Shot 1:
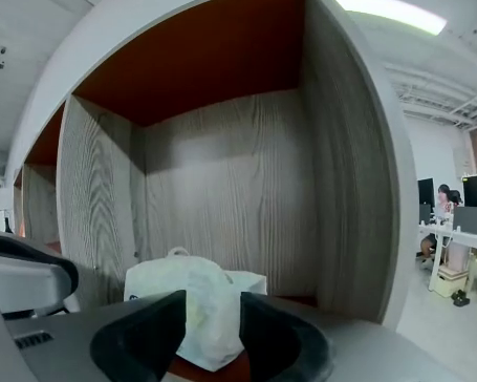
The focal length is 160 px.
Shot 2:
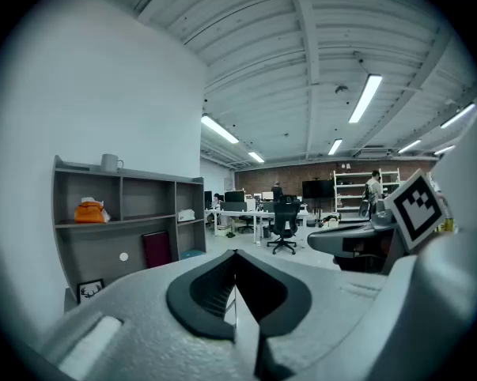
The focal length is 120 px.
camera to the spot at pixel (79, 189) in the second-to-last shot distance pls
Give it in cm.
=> 12.2 cm
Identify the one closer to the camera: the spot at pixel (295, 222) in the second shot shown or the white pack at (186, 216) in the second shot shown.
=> the white pack at (186, 216) in the second shot shown
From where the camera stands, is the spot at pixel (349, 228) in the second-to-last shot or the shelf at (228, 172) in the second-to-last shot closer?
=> the spot at pixel (349, 228) in the second-to-last shot
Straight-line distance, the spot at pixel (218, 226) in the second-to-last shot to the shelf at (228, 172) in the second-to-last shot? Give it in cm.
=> 7.0 cm
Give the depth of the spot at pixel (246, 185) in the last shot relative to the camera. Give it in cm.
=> 552.5 cm
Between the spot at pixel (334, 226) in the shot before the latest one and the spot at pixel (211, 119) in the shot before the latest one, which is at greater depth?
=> the spot at pixel (211, 119) in the shot before the latest one
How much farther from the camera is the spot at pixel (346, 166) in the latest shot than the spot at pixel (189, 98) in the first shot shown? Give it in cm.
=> 352.6 cm
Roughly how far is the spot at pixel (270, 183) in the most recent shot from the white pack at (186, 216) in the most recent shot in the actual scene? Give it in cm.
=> 472.3 cm
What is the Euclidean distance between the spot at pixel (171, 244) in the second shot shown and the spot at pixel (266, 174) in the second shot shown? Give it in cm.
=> 493.8 cm
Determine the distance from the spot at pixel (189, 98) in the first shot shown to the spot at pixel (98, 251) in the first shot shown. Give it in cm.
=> 22.2 cm
